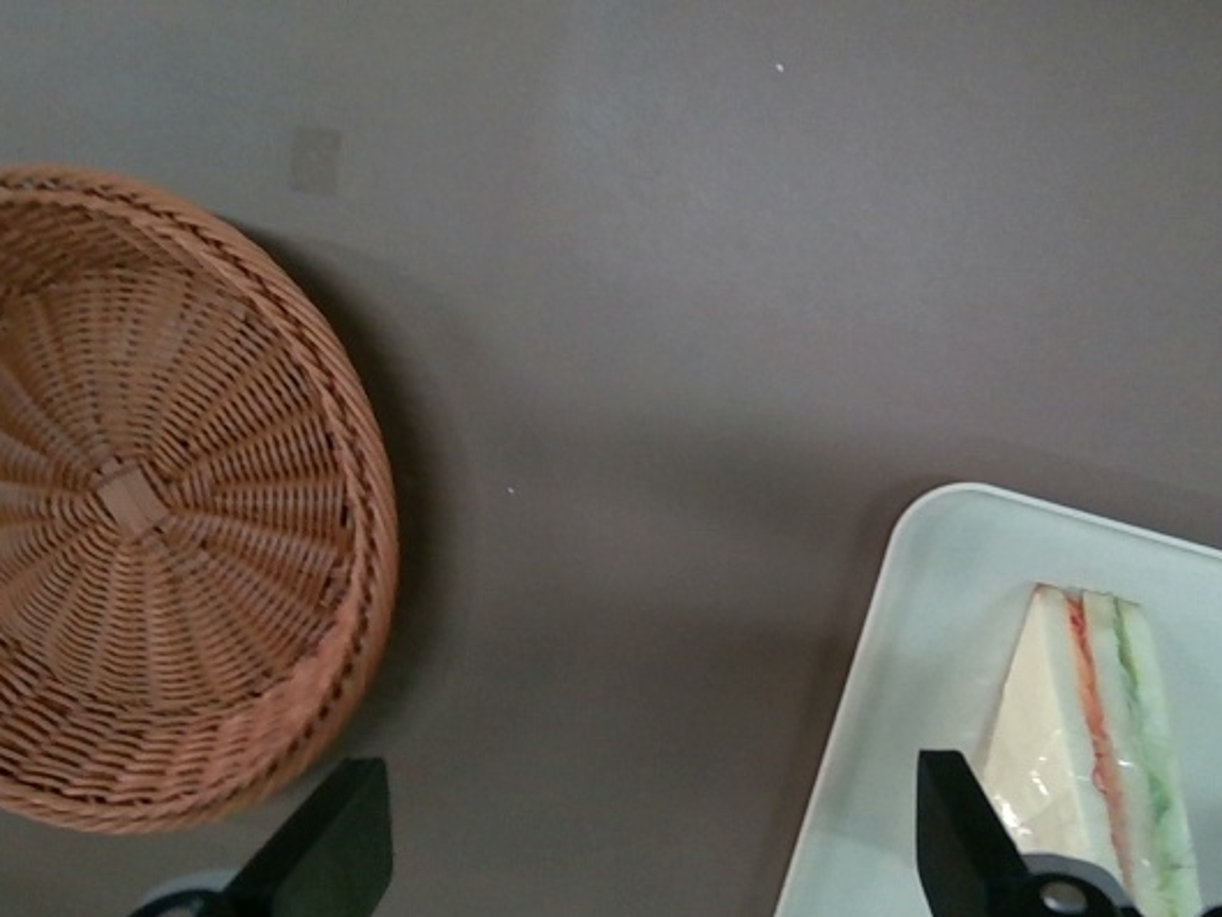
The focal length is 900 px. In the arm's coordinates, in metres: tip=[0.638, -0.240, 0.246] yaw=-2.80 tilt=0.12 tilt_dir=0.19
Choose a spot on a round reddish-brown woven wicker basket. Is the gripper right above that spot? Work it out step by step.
Round reddish-brown woven wicker basket: at (185, 530)
Where the gripper would land: (750, 475)
Gap right in the image ≈ -0.268 m
Gap up in the image ≈ -0.027 m
Image right, in the arm's axes = (cos(yaw), sin(yaw)) = (cos(-2.80), sin(-2.80)) = (-0.942, -0.335)
Image up, in the arm's axes = (-sin(yaw), cos(yaw)) = (0.335, -0.942)
Move = gap right × image right + gap up × image up = -0.268 × (-0.942, -0.335) + (-0.027) × (0.335, -0.942) = (0.243, 0.115) m
New position = tip + move = (0.638, -0.240) + (0.243, 0.115) = (0.881, -0.125) m
Distance to move = √(0.243² + 0.115²) = 0.269 m
Lined up (within 0.02 m)? 0.269 ≥ 0.02, so no
